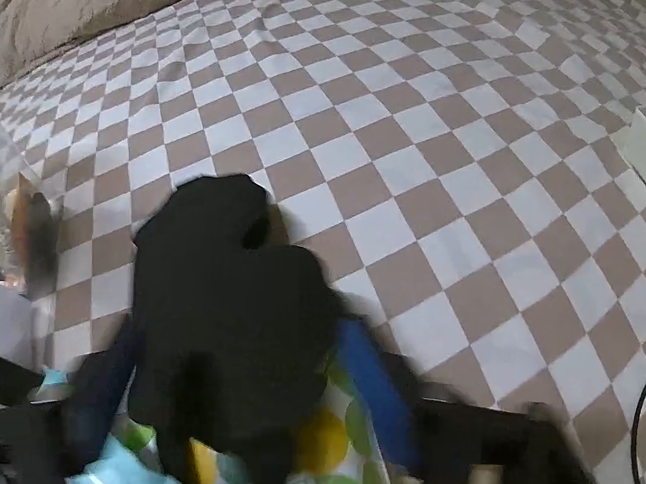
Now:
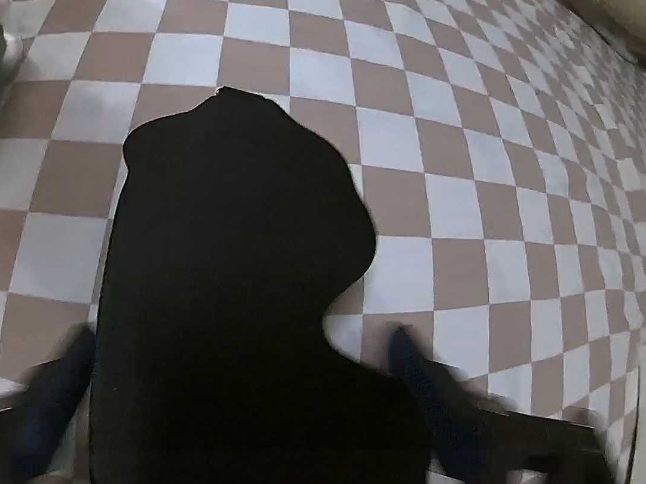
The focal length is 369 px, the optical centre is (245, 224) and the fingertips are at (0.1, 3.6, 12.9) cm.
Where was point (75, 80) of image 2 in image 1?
[95, 206]
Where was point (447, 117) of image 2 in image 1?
[319, 106]
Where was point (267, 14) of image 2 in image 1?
[186, 117]
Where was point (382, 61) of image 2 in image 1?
[264, 101]
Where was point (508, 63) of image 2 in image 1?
[371, 37]
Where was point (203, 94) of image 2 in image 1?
[165, 182]
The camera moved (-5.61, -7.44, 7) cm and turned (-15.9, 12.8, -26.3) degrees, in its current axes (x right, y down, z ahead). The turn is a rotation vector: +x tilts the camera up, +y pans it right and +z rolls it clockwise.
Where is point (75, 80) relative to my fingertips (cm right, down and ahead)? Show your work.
Same point in image 1: (95, 206)
Lens distortion: too large to triangulate
Estimated depth ≈ 13.6 cm
Right of the camera ≈ -7.2 cm
Down from the camera ≈ -6.1 cm
From the fingertips = (right, down, depth) - fingertips = (-7.2, -6.1, 13.6) - (0.1, 3.6, 12.9) = (-7.3, -9.7, 0.7) cm
If I closed now, would that point be between the fingertips? no
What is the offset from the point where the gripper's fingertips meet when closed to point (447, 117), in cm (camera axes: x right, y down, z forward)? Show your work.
Same point in image 1: (319, 106)
Lens distortion: too large to triangulate
Estimated depth ≈ 16.4 cm
Right of the camera ≈ 10.4 cm
Down from the camera ≈ -5.5 cm
From the fingertips = (right, down, depth) - fingertips = (10.4, -5.5, 16.4) - (0.1, 3.6, 12.9) = (10.3, -9.1, 3.5) cm
If I closed now, would that point be between the fingertips? no
